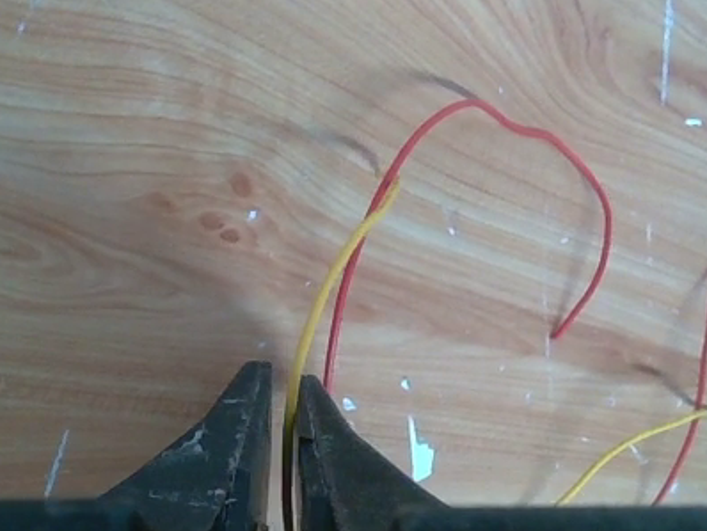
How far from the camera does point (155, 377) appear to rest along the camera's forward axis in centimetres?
13.8

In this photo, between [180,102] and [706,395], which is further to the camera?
[706,395]

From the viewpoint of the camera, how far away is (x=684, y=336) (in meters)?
0.253

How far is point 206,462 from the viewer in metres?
0.091

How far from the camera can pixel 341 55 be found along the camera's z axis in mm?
167

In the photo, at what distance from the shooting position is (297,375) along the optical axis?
0.154 meters

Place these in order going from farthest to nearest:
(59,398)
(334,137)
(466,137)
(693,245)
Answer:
1. (693,245)
2. (466,137)
3. (334,137)
4. (59,398)

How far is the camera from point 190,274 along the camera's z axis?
0.470ft

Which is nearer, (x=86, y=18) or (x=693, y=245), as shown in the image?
(x=86, y=18)

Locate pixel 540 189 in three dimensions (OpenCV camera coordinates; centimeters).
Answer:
(5.4, -2.2, 20.8)

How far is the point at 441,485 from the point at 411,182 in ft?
0.264

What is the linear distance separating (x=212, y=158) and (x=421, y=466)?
9.5 centimetres

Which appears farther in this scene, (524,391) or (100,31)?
(524,391)

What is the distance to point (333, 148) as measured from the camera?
0.542ft

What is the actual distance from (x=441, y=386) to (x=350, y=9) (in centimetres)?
9.7

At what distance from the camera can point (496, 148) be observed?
198mm

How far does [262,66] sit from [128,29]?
0.100ft

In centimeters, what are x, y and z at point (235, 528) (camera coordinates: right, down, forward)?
(-1.3, 2.9, 7.3)

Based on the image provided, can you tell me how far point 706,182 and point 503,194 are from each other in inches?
4.12

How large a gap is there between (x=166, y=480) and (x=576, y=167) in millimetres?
170

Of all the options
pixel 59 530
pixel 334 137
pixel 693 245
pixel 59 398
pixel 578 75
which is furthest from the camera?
pixel 693 245

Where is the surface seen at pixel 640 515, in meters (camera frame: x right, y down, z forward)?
(0.015, 0.013, 0.036)

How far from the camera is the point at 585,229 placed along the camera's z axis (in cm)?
22.1
